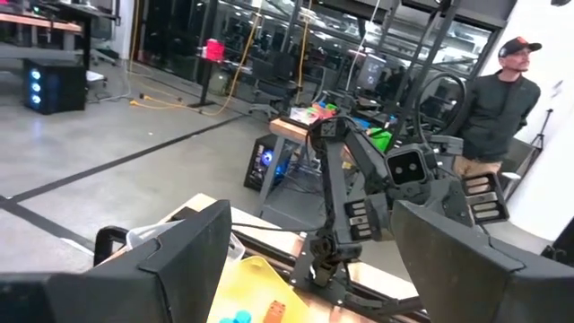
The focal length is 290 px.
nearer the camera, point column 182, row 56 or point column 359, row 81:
point column 359, row 81
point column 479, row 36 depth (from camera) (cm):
360
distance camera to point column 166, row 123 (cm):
357
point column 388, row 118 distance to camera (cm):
247
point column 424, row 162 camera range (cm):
37
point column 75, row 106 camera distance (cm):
313
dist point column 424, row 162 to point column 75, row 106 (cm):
377
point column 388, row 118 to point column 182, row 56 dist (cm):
396
